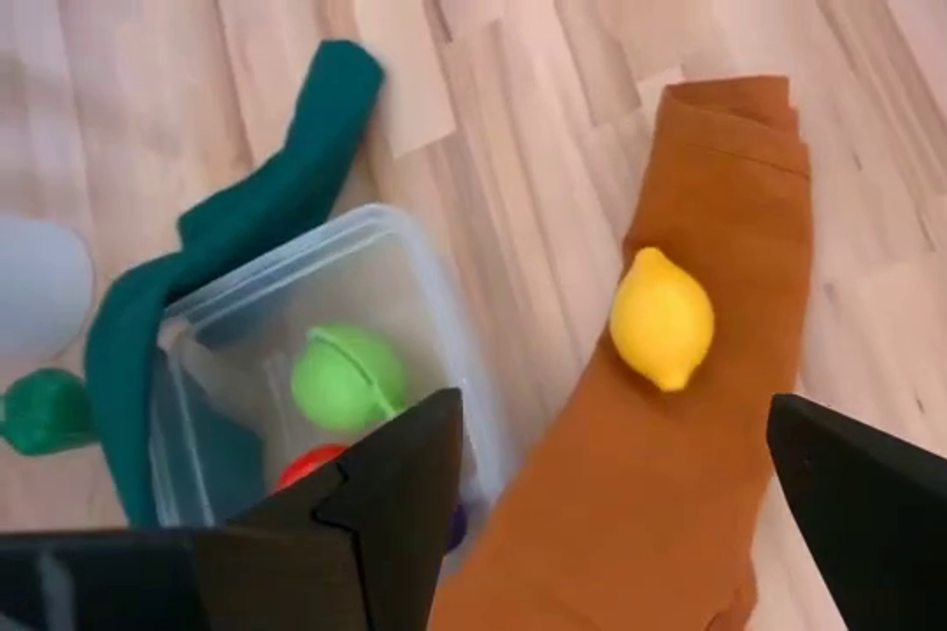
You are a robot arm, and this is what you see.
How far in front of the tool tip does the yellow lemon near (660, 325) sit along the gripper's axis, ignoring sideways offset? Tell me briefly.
Approximately 4.9 inches.

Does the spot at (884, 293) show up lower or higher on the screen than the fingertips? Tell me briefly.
In the picture, the spot at (884, 293) appears higher than the fingertips.

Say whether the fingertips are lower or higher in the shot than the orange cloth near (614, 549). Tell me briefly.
In the shot, the fingertips appear higher than the orange cloth near (614, 549).

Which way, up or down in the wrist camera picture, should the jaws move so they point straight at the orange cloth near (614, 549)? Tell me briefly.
Down, toward the orange cloth near (614, 549).

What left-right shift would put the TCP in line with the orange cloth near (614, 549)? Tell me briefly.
Approximately 0.4 inches to the right.

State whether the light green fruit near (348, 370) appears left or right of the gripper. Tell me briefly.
It's left for the light green fruit near (348, 370).

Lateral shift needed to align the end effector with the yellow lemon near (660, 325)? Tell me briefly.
Maybe 1.3 inches to the right.

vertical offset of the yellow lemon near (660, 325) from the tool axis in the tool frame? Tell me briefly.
Go 1.1 inches down.

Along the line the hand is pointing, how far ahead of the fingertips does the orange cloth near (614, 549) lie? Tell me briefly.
2.9 inches forward.

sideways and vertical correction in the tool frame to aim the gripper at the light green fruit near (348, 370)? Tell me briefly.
You'd move 4.3 inches to the left and 2.3 inches down.

